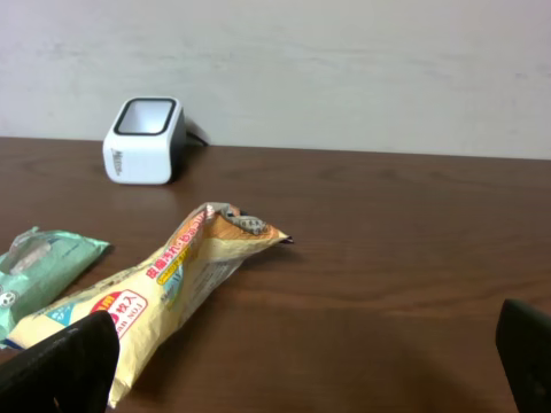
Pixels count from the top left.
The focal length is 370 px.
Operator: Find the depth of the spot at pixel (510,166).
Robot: Looks like 21.5 inches.
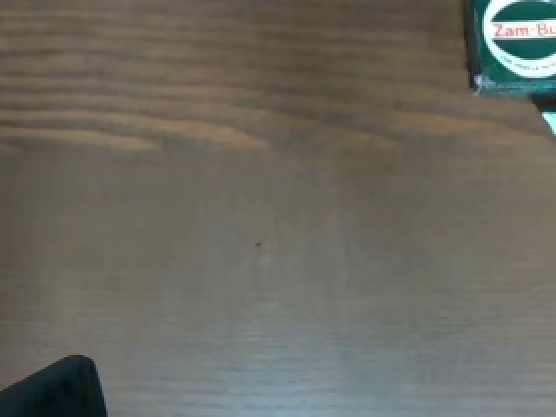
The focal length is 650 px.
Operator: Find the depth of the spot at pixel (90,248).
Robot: Looks like 14.7 inches.
